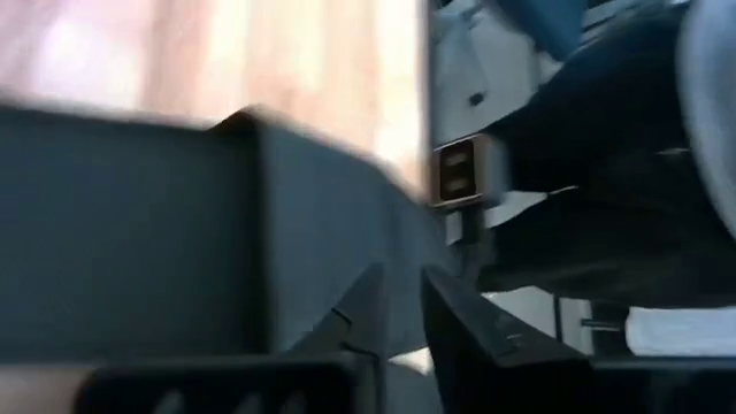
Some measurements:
[INFO] distance between pixel (93, 352) and pixel (137, 69) (centimetres): 13
[INFO] z offset pixel (194, 66) from pixel (334, 200) (centimetres): 3
[INFO] depth of pixel (90, 161) (centimetres): 13
